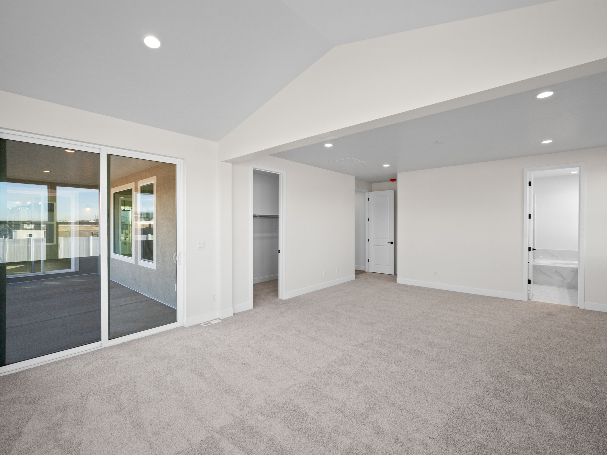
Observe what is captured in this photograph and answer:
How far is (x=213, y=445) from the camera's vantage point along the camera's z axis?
1.85m

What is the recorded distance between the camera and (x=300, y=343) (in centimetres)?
337

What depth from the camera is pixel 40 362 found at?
9.75 feet

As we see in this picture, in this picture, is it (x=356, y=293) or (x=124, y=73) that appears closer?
(x=124, y=73)

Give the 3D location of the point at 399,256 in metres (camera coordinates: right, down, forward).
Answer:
(2.26, 0.69, 6.64)

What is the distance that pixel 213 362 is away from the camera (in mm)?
2930

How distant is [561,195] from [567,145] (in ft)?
12.2

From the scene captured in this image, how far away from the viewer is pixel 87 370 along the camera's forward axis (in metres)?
2.84

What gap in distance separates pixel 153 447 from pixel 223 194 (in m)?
3.08

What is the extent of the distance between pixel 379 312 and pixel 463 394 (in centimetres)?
222

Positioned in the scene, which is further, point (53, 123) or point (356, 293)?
point (356, 293)

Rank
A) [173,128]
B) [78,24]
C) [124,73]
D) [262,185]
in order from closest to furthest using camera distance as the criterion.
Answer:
[78,24] → [124,73] → [173,128] → [262,185]

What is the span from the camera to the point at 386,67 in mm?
2307

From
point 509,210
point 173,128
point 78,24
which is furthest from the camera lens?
point 509,210

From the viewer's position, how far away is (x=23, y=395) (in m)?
2.45

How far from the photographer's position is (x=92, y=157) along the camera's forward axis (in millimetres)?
3304

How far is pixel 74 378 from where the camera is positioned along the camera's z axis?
2702 millimetres

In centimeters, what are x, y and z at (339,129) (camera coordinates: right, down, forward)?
(34, -91, 266)

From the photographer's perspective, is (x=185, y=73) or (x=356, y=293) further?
(x=356, y=293)

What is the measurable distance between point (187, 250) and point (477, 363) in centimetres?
368

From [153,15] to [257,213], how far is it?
488 cm

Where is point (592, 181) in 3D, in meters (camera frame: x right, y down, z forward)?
(4.64, -0.74, 4.42)

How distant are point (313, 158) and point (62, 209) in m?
3.62
